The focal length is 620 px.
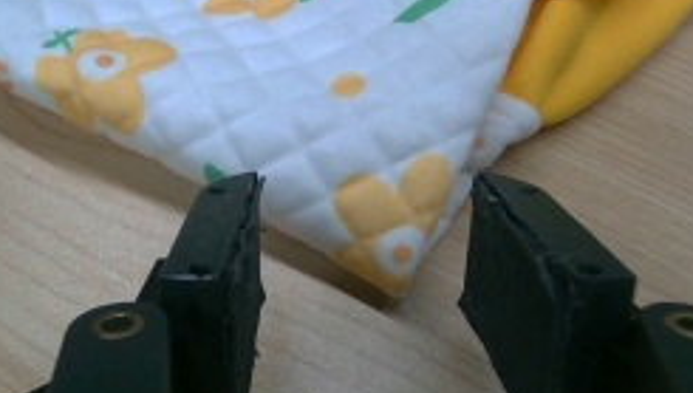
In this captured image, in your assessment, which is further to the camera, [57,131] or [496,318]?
[57,131]

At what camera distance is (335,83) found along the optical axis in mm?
123

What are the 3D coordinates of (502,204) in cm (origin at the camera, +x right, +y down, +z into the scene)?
(2.2, 0.1, 8.9)

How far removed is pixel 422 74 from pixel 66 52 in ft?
0.238

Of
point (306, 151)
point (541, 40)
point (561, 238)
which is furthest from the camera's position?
point (541, 40)

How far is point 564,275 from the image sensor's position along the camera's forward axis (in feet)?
0.235

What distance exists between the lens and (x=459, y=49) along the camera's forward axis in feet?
0.405

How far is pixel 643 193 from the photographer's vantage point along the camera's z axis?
5.47 inches

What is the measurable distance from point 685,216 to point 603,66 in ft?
0.126

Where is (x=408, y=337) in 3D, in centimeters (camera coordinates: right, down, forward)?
(1.2, 2.7, 12.1)

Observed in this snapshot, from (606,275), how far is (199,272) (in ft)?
0.151

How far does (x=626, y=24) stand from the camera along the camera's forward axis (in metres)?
0.149

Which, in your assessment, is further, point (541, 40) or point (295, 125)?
point (541, 40)

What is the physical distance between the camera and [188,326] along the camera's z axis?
0.070 m

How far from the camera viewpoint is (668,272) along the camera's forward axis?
129 millimetres

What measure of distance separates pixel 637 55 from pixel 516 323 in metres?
0.098

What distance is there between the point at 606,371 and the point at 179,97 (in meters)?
0.087

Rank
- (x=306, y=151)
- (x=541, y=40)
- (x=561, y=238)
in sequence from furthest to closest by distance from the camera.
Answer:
(x=541, y=40), (x=306, y=151), (x=561, y=238)

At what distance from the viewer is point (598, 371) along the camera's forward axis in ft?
0.241

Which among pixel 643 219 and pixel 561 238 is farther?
pixel 643 219

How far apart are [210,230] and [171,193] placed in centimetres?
6.2

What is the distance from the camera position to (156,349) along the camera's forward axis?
2.48 inches

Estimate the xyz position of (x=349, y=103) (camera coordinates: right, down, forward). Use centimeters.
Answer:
(0.0, -1.8, 12.0)
